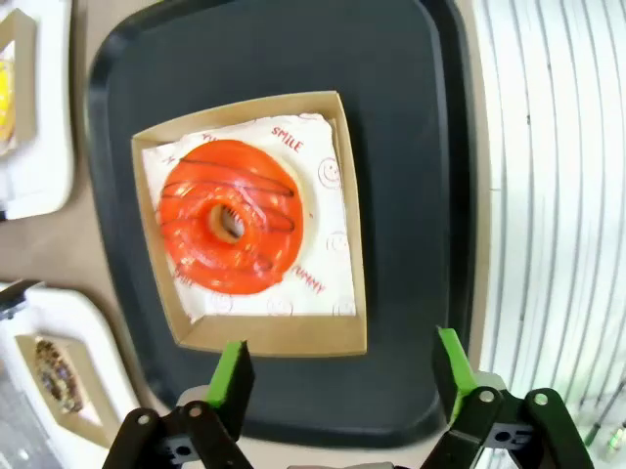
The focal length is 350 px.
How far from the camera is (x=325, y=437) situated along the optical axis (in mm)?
260

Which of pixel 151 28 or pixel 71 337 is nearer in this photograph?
pixel 151 28

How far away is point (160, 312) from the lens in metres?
0.270

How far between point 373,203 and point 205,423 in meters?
0.155

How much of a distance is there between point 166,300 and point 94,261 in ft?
0.372

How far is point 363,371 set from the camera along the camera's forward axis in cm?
24.0

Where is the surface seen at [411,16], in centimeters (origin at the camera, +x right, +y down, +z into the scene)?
(5.7, -13.1, 17.3)

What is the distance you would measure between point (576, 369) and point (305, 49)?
0.463 meters

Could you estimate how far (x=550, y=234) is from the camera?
32.1cm

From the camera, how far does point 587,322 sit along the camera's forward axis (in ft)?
1.070

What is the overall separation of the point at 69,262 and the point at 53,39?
0.722 feet

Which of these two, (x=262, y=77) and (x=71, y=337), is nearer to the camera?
(x=262, y=77)

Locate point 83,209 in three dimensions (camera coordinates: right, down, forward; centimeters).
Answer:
(-20.3, -2.7, 26.8)

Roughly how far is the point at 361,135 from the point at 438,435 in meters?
0.223

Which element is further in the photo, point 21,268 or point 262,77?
point 21,268

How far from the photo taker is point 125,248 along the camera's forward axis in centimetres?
26.2

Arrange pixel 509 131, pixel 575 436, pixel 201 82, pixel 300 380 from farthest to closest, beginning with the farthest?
pixel 509 131, pixel 300 380, pixel 201 82, pixel 575 436

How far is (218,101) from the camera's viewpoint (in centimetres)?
21.3

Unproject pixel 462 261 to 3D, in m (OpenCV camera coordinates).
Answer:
(0.089, 0.013, 0.199)

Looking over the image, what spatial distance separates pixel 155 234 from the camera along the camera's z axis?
8.49 inches

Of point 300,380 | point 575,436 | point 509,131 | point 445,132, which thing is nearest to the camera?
point 575,436

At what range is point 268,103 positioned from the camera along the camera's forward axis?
0.178m

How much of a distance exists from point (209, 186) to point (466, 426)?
0.165m
